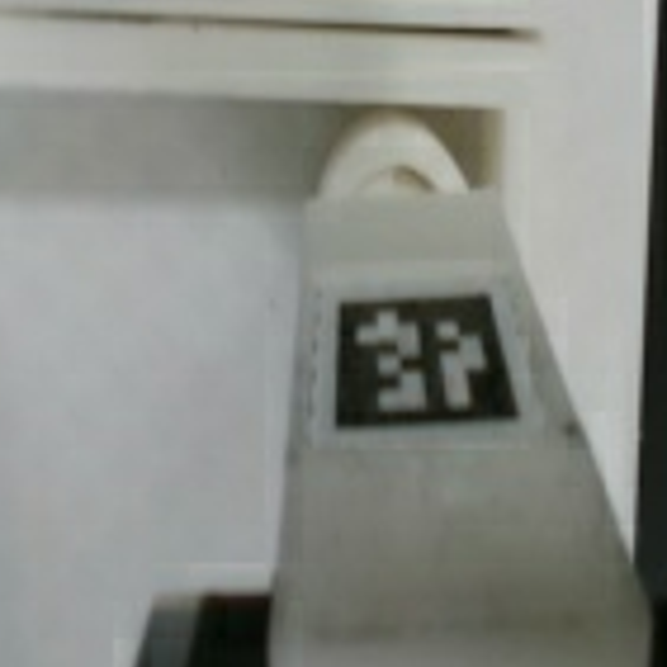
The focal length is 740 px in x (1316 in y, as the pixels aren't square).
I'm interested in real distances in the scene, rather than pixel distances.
Tell me the distance between the spot at (111, 153) and the spot at (120, 465).
39 mm
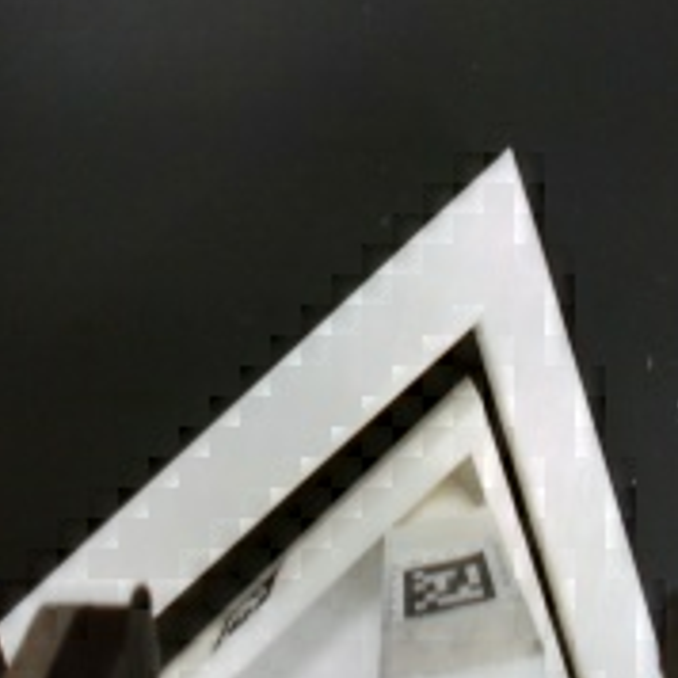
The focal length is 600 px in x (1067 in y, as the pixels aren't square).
Tell me the distance between the spot at (535, 554) and the spot at (497, 596).
52 mm
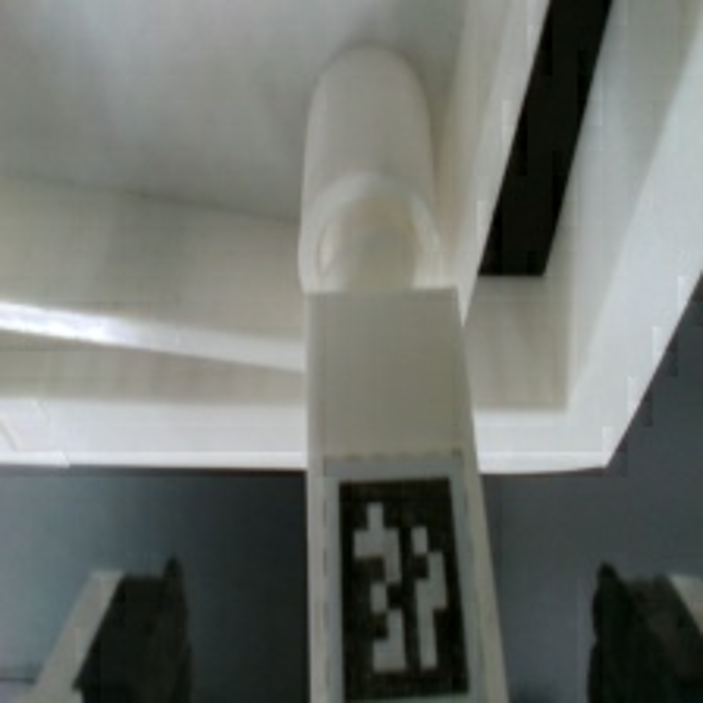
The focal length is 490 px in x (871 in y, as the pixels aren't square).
Tell me the distance between the spot at (86, 152) and the spot at (58, 425).
48 mm
